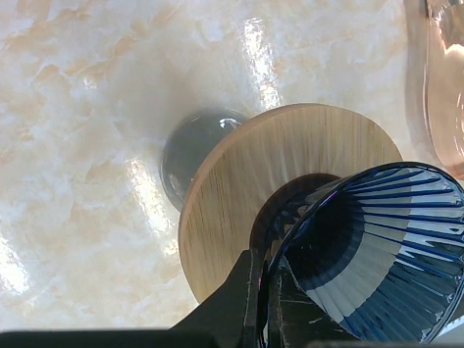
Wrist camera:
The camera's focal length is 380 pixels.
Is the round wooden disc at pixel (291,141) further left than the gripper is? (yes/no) no
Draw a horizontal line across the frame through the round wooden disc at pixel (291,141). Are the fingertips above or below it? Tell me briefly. The fingertips appear below the round wooden disc at pixel (291,141) in the frame.
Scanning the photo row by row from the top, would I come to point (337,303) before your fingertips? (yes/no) No.
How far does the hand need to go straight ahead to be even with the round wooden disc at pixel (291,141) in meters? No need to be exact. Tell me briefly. That'd be 0.05 m.
